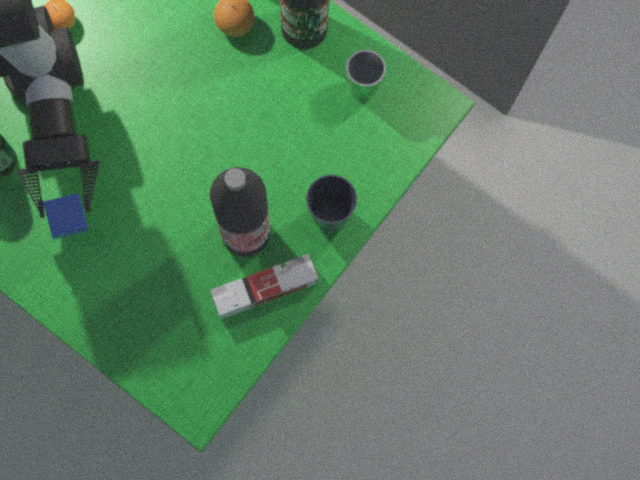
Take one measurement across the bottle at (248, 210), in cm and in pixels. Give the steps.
True size: about 8.3 cm
Endpoints: (215, 214), (267, 209)
Apparent size = sqrt((267 - 215)^2 + (214 - 209)^2) = 52 px
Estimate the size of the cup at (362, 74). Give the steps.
True size: about 8.7 cm
Endpoints: (352, 95), (373, 52)
Apparent size = sqrt((373 - 352)^2 + (95 - 52)^2) = 48 px
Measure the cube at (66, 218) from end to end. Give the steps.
True size: about 6.6 cm
Endpoints: (61, 197), (70, 235)
Apparent size = sqrt((70 - 61)^2 + (235 - 197)^2) = 39 px
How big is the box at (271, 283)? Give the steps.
True size: about 17.6 cm
Endpoints: (216, 304), (313, 268)
Apparent size = sqrt((313 - 216)^2 + (304 - 268)^2) = 103 px
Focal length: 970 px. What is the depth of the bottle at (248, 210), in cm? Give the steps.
Depth = focal length * true size / apparent size = 970 * 8.3 / 52 = 154.8 cm
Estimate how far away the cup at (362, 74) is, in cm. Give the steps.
Depth = focal length * true size / apparent size = 970 * 8.7 / 48 = 175.8 cm
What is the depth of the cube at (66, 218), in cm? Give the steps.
Depth = focal length * true size / apparent size = 970 * 6.6 / 39 = 164.2 cm
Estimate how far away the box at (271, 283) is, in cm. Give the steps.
Depth = focal length * true size / apparent size = 970 * 17.6 / 103 = 165.7 cm
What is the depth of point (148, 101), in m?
1.785
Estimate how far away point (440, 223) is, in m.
2.513
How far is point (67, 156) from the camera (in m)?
1.621
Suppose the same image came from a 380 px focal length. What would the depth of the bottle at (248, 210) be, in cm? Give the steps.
Depth = focal length * true size / apparent size = 380 * 8.3 / 52 = 60.7 cm
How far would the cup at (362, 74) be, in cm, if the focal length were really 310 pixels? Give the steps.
Depth = focal length * true size / apparent size = 310 * 8.7 / 48 = 56.2 cm
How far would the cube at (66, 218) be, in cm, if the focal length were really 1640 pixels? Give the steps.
Depth = focal length * true size / apparent size = 1640 * 6.6 / 39 = 277.5 cm
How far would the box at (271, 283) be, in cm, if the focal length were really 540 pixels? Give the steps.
Depth = focal length * true size / apparent size = 540 * 17.6 / 103 = 92.3 cm
